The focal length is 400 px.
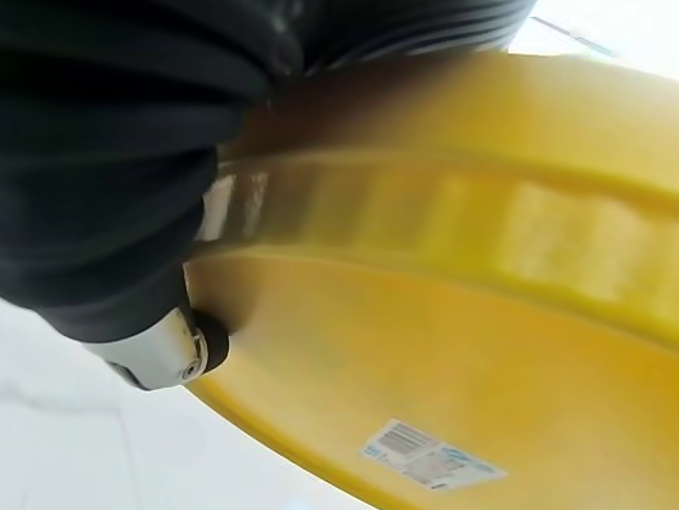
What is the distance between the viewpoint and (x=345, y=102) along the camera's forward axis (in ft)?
0.253

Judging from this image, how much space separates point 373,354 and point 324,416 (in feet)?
0.206

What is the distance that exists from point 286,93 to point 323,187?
2.5 centimetres

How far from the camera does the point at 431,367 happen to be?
107 mm

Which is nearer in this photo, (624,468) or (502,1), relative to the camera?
(502,1)

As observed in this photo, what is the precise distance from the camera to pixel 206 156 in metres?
0.063

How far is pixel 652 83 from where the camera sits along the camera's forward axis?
70 millimetres

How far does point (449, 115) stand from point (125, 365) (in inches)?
3.52

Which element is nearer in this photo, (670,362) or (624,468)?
(670,362)

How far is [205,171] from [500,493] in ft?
0.549

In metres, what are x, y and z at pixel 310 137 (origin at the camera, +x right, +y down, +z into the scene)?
(-0.005, -0.021, 0.074)

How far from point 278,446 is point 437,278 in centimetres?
17.6

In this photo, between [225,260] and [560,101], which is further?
[225,260]

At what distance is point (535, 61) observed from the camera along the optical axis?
0.074 meters

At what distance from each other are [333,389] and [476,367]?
0.052m

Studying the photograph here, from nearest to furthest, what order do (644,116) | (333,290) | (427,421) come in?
(644,116), (333,290), (427,421)

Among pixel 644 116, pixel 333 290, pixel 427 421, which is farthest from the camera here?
pixel 427 421

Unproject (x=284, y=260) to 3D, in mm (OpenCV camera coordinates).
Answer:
(-13, 1, 93)

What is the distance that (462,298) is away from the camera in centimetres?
8.3

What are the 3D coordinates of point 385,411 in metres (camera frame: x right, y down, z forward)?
(0.015, 0.053, 0.137)

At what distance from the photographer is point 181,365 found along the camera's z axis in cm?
10.5

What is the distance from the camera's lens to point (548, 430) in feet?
0.389

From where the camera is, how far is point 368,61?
0.079 meters
